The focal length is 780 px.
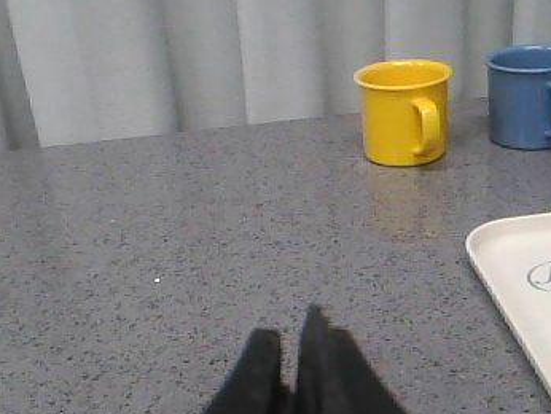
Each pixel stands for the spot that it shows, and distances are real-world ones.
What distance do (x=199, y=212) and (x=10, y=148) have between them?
0.274 metres

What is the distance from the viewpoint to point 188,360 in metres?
0.404

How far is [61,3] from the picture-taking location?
26.88 inches

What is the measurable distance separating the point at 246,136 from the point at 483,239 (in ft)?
0.992

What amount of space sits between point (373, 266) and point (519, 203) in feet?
0.429

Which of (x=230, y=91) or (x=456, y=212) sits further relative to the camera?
(x=230, y=91)

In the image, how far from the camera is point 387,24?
2.352 ft

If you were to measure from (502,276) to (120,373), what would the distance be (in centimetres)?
21.8

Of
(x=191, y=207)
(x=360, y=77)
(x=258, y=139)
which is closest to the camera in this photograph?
(x=191, y=207)

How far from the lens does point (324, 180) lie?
60.3cm

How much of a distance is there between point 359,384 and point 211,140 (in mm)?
629

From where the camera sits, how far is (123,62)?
71.2 centimetres

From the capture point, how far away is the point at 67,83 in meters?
0.714

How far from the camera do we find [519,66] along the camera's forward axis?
0.644 meters

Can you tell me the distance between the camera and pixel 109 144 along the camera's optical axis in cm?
73.4

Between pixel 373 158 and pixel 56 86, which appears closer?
pixel 373 158

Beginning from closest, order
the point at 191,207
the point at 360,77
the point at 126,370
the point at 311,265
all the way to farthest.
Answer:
1. the point at 126,370
2. the point at 311,265
3. the point at 191,207
4. the point at 360,77

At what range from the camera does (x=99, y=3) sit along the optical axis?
687 millimetres

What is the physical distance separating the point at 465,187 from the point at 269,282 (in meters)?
0.182

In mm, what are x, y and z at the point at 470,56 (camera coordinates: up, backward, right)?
(144, -744, 187)

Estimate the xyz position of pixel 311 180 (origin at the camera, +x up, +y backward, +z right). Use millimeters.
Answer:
(20, -605, 28)

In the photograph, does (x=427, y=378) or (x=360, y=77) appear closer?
(x=427, y=378)

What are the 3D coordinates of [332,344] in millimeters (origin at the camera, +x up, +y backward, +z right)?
(-19, -107, 8)
